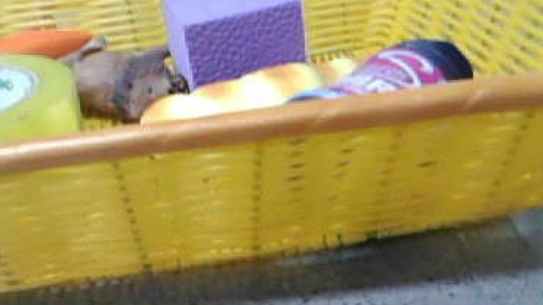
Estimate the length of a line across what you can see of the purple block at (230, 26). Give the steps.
Physical span ≈ 6.9 cm
Opposite edges: (169, 40), (302, 11)
Span in the image = √((302 - 169)² + (40 - 11)²) = 136 px
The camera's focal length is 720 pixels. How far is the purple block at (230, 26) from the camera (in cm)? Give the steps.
Distance from the camera = focal length × physical span / span in the image = 720 × 6.9 / 136 = 36.5 cm
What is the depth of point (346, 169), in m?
0.224
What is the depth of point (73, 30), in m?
0.441
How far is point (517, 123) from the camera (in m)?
0.215
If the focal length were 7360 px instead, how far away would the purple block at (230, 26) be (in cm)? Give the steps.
Distance from the camera = focal length × physical span / span in the image = 7360 × 6.9 / 136 = 373.4 cm
